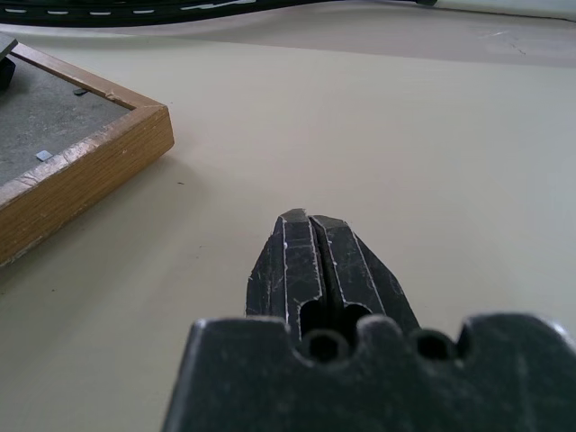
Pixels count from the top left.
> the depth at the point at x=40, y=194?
About 4.8in
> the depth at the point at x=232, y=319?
About 2.4in
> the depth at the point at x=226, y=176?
About 6.1in
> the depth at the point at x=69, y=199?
About 5.1in
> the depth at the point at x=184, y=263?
About 4.8in
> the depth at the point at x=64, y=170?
About 5.0in
